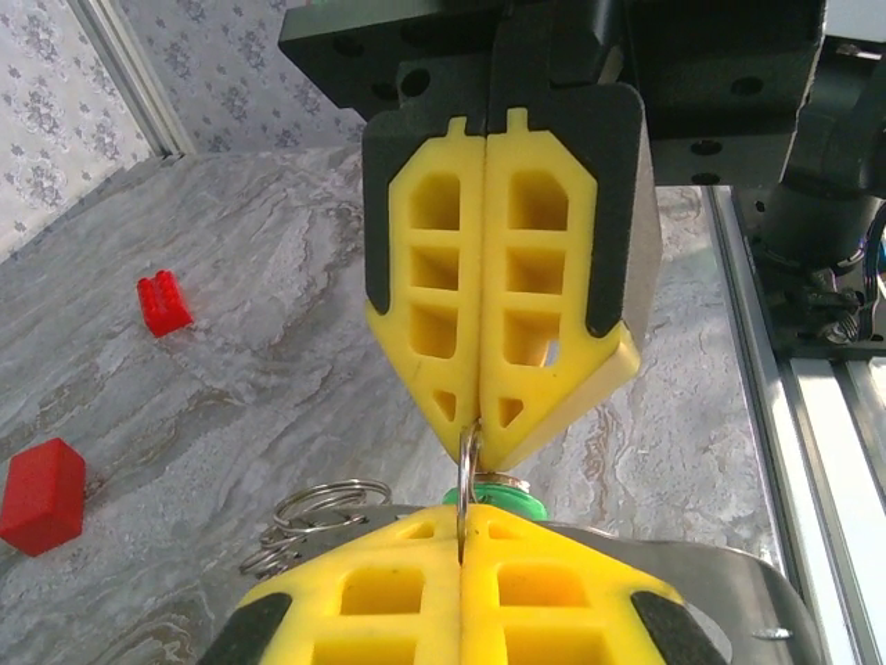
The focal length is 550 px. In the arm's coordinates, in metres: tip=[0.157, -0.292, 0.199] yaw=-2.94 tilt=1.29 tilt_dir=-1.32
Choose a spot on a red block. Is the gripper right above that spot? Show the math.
Red block: pixel (42, 516)
Going straight down, the gripper lands: below the picture
Offset right in the picture ≈ -0.264 m
Offset up in the picture ≈ 0.108 m
Picture right, in the arm's axes = (cos(yaw), sin(yaw)) = (cos(-2.94), sin(-2.94)) = (-0.980, -0.200)
Picture up, in the arm's axes = (-sin(yaw), cos(yaw)) = (0.200, -0.980)
Move = offset right · picture right + offset up · picture up = -0.264 · (-0.980, -0.200) + 0.108 · (0.200, -0.980) = (0.280, -0.053) m
New position = tip + move = (0.157, -0.292) + (0.280, -0.053) = (0.437, -0.345) m
Length of the move = √(0.280² + (-0.053)²) = 0.285 m
Lined up (within 0.02 m)? 0.285 ≥ 0.02, so no
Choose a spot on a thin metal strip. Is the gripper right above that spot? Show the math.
Thin metal strip: pixel (782, 456)
Going straight down, the gripper lands: below the picture
Offset right in the picture ≈ 0.144 m
Offset up in the picture ≈ 0.127 m
Picture right, in the arm's axes = (cos(yaw), sin(yaw)) = (cos(-2.94), sin(-2.94)) = (-0.980, -0.200)
Picture up, in the arm's axes = (-sin(yaw), cos(yaw)) = (0.200, -0.980)
Move = offset right · picture right + offset up · picture up = 0.144 · (-0.980, -0.200) + 0.127 · (0.200, -0.980) = (-0.116, -0.153) m
New position = tip + move = (0.157, -0.292) + (-0.116, -0.153) = (0.041, -0.445) m
Length of the move = √((-0.116)² + (-0.153)²) = 0.192 m
Lined up (within 0.02 m)? 0.192 ≥ 0.02, so no
